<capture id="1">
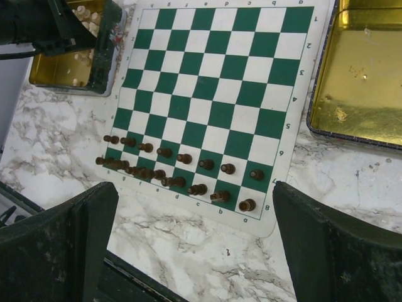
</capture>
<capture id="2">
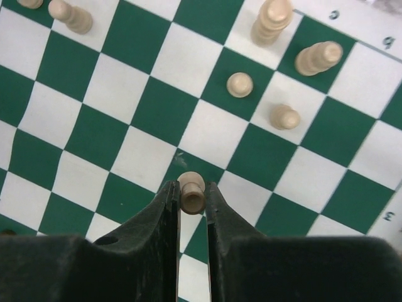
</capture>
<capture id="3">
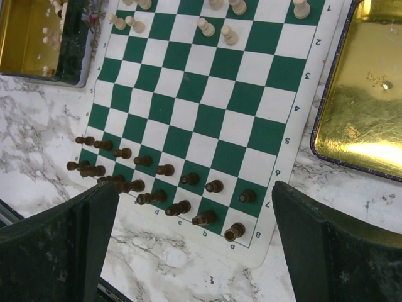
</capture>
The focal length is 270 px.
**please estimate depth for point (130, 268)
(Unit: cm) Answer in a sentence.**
It's 38.8 centimeters away.

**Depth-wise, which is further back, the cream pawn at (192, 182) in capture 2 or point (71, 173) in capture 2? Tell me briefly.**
Point (71, 173) in capture 2, by depth.

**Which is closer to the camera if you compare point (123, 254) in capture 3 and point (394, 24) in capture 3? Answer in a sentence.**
Point (394, 24) in capture 3 is closer.

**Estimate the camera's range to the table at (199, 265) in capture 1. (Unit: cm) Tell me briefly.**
About 39.5 centimeters.

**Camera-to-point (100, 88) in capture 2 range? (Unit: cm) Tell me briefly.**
Depth: 18.9 centimeters.

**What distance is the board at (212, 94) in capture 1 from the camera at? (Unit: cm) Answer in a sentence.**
The depth is 41.5 centimeters.

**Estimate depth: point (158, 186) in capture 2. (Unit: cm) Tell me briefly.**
Around 19.8 centimeters.

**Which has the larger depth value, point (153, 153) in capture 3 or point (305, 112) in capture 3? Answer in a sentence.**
That would be point (153, 153) in capture 3.

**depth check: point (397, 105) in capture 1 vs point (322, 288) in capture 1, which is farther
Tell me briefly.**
Looks like point (397, 105) in capture 1.

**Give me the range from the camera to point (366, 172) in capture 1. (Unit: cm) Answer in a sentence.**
The camera is 31.8 centimeters from point (366, 172) in capture 1.

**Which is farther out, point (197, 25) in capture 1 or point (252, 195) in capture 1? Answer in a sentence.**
Point (197, 25) in capture 1 is the farther one.

